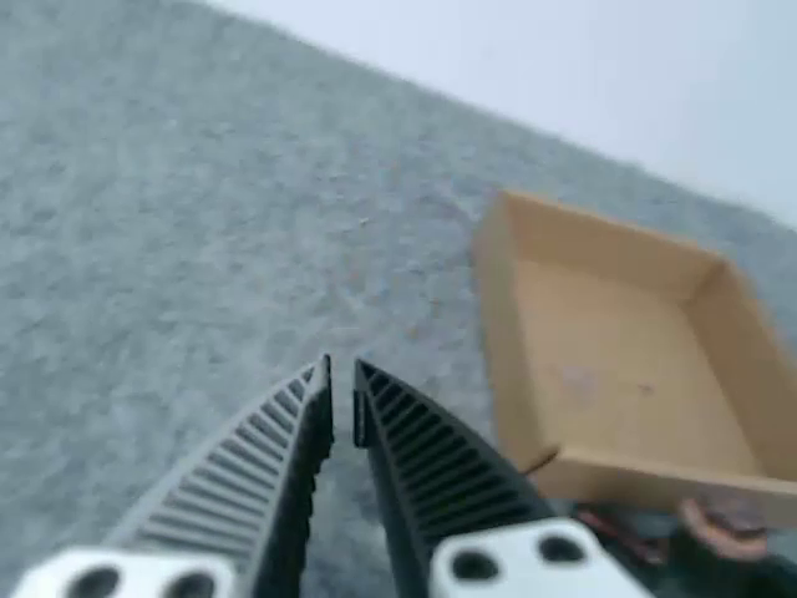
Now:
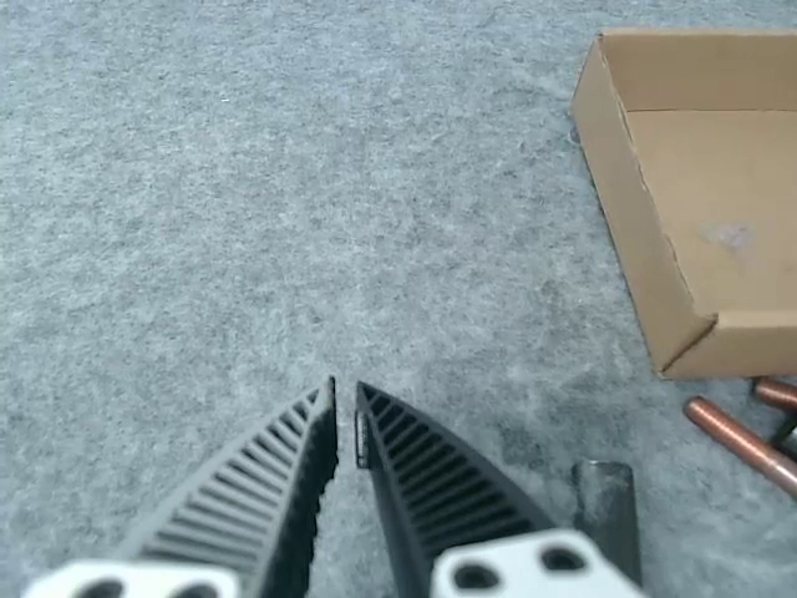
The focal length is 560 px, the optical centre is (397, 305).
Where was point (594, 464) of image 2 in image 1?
hidden
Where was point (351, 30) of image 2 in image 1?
[308, 102]
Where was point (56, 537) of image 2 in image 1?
out of view
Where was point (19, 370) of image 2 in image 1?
out of view
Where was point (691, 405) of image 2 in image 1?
hidden
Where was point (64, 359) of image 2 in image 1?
out of view
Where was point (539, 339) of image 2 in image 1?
hidden
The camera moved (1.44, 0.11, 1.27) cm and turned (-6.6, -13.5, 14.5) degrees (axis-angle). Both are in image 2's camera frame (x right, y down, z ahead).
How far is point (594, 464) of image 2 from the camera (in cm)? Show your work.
Same point in image 1: hidden, so can't triangulate
Depth ~ 17.0 cm
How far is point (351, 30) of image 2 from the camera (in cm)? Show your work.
Same point in image 1: (308, 102)
Lens distortion: small
With the camera's turn undone = (308, 102) rotated by (6.6, 13.5, -14.5) degrees = (381, 44)
Disparity in x = 381 - 351 = 30 px
Pixels from centre = 381 - 397 = -16 px
Depth = (focal length * move right - pixels from centre * move ahead) / disparity = (560 * 1.44 - (-16) * 1.27) / 30 = (806.4 - (-20.32)) / 30 = 826.72 / 30 = 27.6 cm
